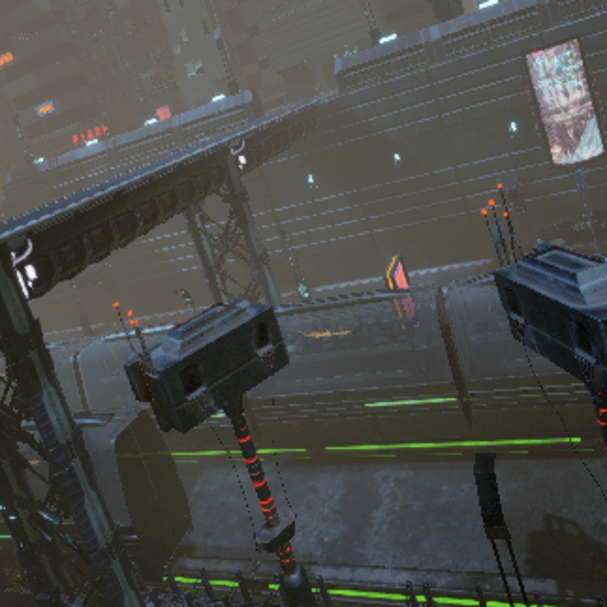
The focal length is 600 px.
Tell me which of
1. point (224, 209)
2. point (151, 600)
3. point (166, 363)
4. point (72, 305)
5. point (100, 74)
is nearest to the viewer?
point (166, 363)

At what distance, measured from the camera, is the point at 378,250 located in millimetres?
39589

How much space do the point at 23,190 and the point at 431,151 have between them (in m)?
32.7

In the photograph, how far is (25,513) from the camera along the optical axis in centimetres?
1743

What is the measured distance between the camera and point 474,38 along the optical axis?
107ft

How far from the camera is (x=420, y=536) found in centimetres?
2090

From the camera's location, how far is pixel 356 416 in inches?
934

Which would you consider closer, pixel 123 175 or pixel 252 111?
pixel 123 175

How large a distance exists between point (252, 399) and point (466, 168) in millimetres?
19594

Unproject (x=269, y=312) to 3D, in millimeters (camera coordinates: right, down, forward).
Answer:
(-712, 91, 12023)

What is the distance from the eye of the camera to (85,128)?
185 feet

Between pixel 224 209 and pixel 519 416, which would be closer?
pixel 519 416

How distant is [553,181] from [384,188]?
9.30 metres

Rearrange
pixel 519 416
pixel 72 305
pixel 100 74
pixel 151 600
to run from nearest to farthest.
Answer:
pixel 151 600
pixel 519 416
pixel 72 305
pixel 100 74

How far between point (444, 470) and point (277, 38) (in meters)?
35.9

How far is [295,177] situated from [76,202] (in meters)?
24.2

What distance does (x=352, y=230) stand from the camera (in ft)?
129

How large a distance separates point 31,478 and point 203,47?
3981cm

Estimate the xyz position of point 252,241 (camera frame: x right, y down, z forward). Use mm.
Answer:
(-2342, -2918, 26757)

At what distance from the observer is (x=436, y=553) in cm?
2012

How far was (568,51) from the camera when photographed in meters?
31.4

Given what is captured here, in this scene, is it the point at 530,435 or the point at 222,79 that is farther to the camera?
the point at 222,79

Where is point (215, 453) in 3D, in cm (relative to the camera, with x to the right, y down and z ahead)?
(-407, 635, 2806)
